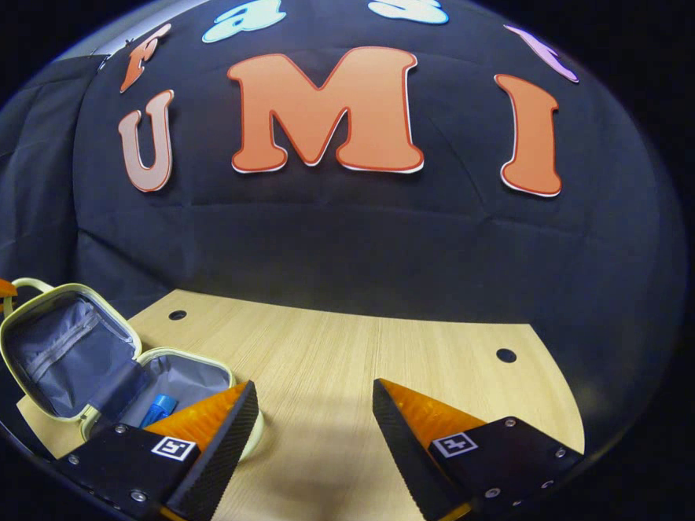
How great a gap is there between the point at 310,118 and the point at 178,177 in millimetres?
334

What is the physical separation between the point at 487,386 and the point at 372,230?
40.7cm

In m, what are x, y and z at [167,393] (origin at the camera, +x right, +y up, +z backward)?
(-0.296, -0.247, -0.302)

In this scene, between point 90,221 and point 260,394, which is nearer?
point 260,394

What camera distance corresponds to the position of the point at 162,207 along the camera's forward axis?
20.40 inches

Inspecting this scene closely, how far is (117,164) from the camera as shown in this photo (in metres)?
0.45

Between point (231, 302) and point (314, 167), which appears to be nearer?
point (314, 167)

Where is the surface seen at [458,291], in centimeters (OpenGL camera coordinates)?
(24.5, -6.7, -52.9)

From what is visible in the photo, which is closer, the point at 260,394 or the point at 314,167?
the point at 260,394

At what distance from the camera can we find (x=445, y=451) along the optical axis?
6.1 centimetres

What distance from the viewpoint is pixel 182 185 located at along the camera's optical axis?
0.48 metres

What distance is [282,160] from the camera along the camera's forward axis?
1.426ft

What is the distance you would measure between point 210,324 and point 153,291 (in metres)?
0.27

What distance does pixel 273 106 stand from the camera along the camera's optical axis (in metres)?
0.38

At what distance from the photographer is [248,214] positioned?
0.50 meters

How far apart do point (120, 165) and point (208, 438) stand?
76.5 centimetres

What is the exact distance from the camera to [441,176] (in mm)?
414
